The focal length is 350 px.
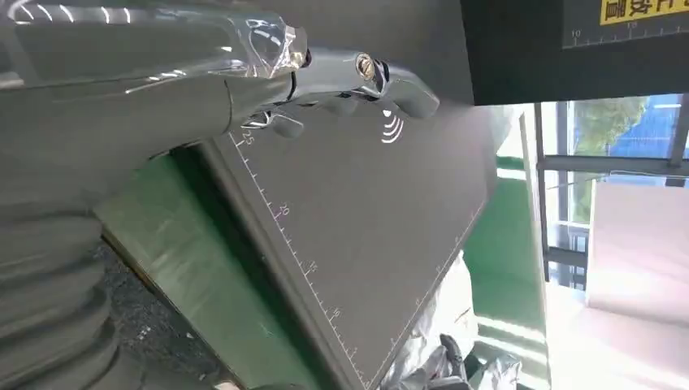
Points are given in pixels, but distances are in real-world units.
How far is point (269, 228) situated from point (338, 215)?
0.059 meters

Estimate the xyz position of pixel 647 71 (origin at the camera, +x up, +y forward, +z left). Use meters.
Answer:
(0.105, 0.282, -0.239)

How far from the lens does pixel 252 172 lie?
193 millimetres

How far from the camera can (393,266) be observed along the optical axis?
309mm

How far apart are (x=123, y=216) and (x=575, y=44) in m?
0.368

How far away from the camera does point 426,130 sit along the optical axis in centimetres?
33.4

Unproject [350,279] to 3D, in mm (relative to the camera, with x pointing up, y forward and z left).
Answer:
(-59, 264, 2)

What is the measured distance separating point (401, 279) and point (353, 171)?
12.1 centimetres

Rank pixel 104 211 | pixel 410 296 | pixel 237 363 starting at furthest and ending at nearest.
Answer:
1. pixel 410 296
2. pixel 237 363
3. pixel 104 211

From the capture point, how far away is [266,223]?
20.3cm

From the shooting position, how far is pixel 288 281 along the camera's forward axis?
22.2 centimetres

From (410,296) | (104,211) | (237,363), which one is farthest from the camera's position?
(410,296)

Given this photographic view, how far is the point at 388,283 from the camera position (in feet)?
1.003

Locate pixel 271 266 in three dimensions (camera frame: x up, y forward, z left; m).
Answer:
(-0.040, 0.214, 0.050)

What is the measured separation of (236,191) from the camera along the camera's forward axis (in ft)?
0.616

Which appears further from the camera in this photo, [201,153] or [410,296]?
[410,296]

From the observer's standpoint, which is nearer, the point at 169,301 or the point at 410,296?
the point at 169,301

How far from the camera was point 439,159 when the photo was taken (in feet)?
1.170

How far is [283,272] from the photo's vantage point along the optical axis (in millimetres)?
218

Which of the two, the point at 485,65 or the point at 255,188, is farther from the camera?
the point at 485,65

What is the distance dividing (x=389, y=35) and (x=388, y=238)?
16.5 cm

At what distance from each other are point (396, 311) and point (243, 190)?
0.194 meters

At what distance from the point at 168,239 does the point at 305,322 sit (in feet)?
0.339
